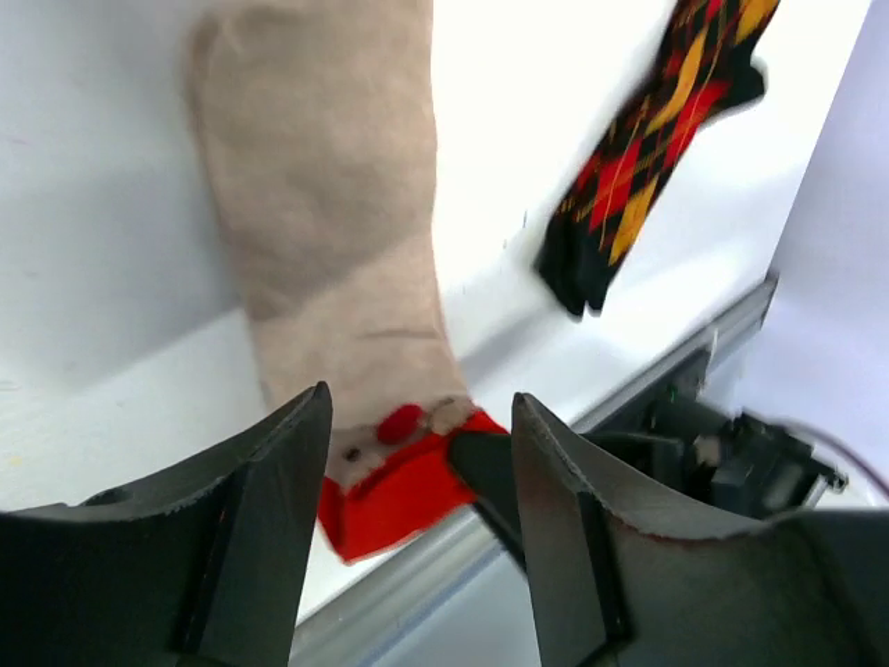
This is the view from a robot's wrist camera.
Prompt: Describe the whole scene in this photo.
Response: Two socks lie on a white surface, one beige with a red end and the other a black, red and yellow plaid. Two dark gripper fingers reach in from the bottom edge, near the red end of the beige sock. More dark mechanical parts are visible at the lower right, near the edge of the surface.

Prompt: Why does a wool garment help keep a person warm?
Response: Its fibres trap air, which conducts heat poorly and slows the loss of body heat.

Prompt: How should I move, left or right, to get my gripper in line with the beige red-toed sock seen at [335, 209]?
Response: left

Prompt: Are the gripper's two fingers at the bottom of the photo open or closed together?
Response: Open

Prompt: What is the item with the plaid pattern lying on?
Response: A white surface

